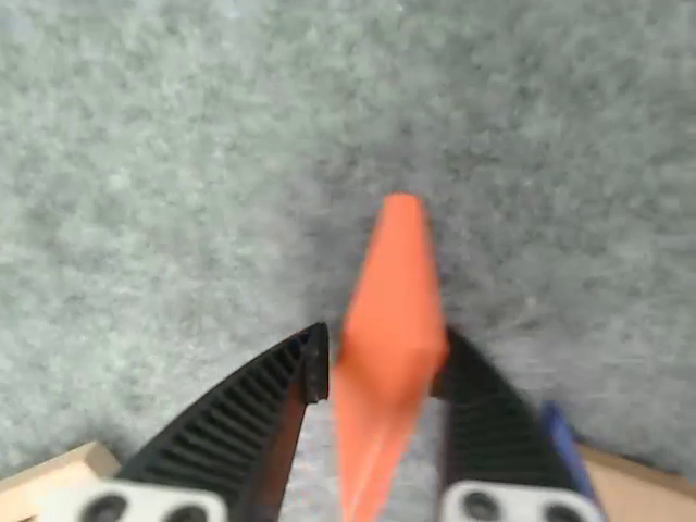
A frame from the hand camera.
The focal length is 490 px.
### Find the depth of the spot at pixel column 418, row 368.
~0.099m.

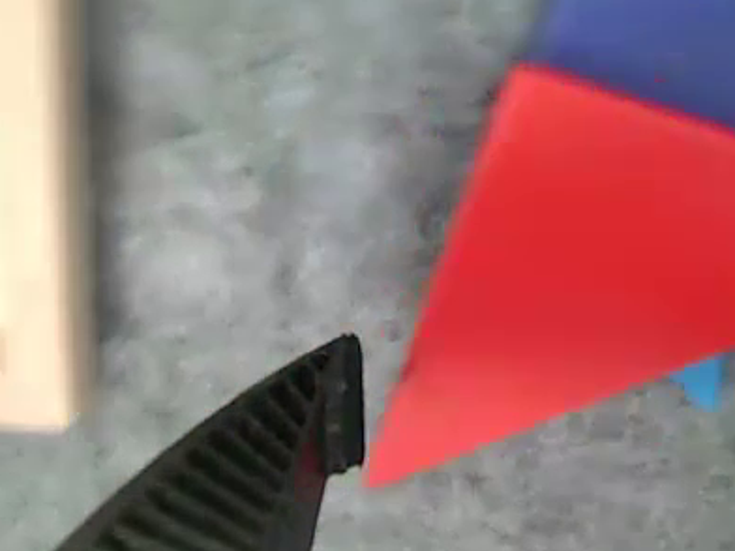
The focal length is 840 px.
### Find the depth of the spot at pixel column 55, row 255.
~0.125m.

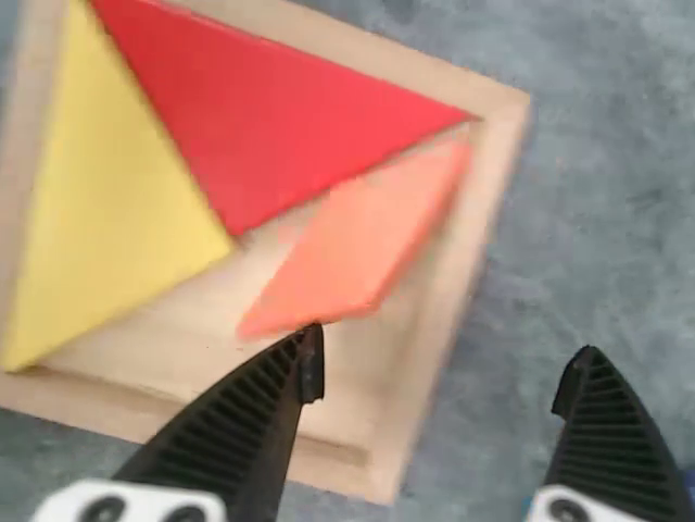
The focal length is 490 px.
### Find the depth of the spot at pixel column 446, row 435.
~0.151m.

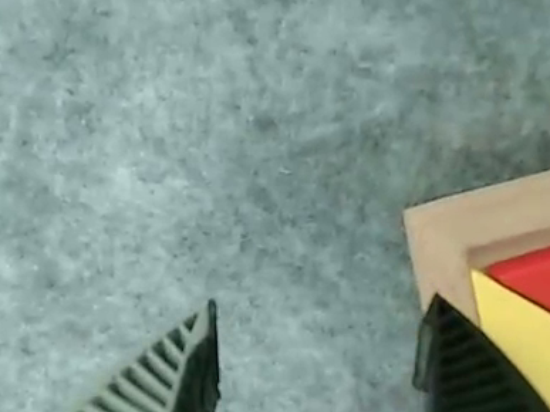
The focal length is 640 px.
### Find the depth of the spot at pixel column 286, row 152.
~0.134m.

